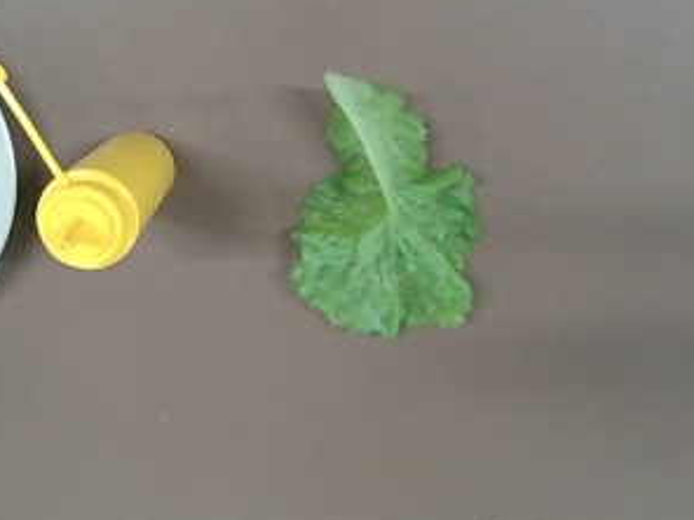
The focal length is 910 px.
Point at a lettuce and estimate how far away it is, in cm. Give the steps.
Position in the image: (390, 223)
Opposite edges: (369, 332), (415, 112)
Span in pixels = √((415 - 369)² + (332 - 112)²) = 225 px
Real span ≈ 13.9 cm
Depth = focal length · real span / span in pixels = 910 · 13.9 / 225 = 56.2 cm
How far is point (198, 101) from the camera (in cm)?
54.3
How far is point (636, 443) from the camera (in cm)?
58.7
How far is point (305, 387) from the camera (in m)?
0.582
